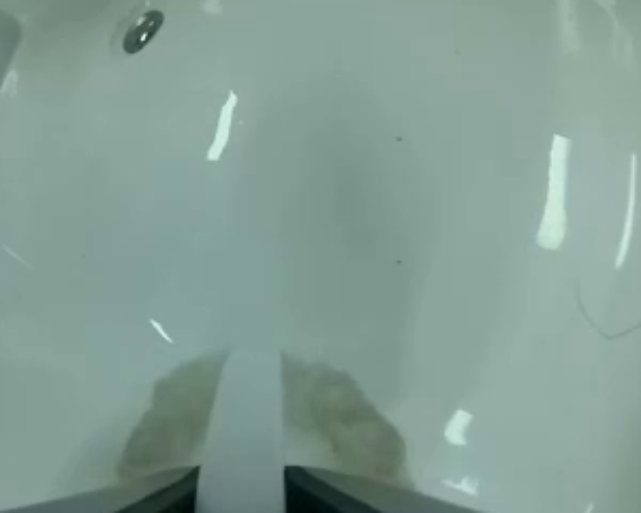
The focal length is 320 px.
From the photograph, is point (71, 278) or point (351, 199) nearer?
point (351, 199)

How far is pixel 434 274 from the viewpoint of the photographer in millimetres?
206

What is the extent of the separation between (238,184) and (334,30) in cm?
15.8

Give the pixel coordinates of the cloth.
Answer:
[347, 422]

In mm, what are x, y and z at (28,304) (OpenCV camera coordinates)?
(-380, 50, 318)

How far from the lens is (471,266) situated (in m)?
0.201

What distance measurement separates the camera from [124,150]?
0.308m

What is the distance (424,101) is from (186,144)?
0.670ft

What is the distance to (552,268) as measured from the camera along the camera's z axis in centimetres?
18.4

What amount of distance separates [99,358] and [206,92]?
287mm

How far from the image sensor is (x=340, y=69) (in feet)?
0.832

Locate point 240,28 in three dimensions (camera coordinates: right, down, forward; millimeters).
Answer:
(-71, -231, 294)

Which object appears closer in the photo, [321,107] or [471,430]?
[471,430]

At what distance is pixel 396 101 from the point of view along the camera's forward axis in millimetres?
235

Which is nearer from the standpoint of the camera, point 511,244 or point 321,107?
point 511,244

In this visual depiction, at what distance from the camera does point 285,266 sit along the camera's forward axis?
0.769 feet

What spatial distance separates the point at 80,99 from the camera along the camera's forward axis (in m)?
0.357

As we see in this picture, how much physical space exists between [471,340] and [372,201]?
4.33 inches
